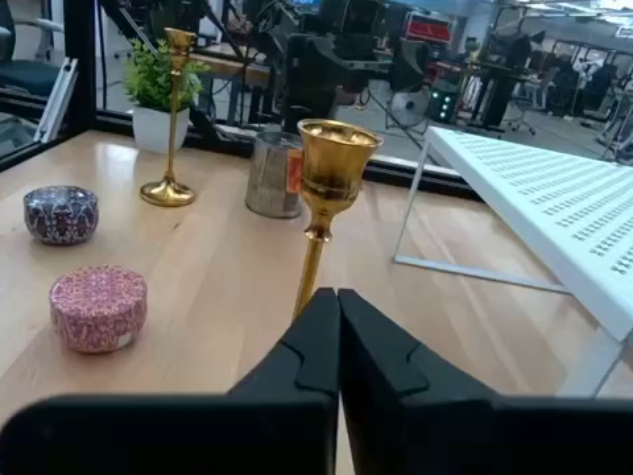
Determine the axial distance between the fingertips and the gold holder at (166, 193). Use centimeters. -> About 41 centimeters.
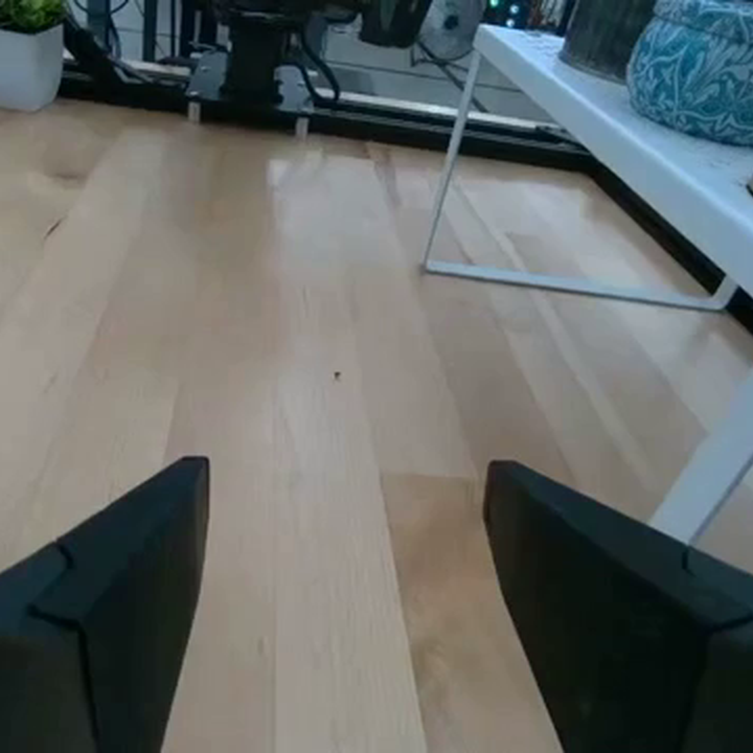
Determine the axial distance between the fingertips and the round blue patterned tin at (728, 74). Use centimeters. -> About 14 centimeters.
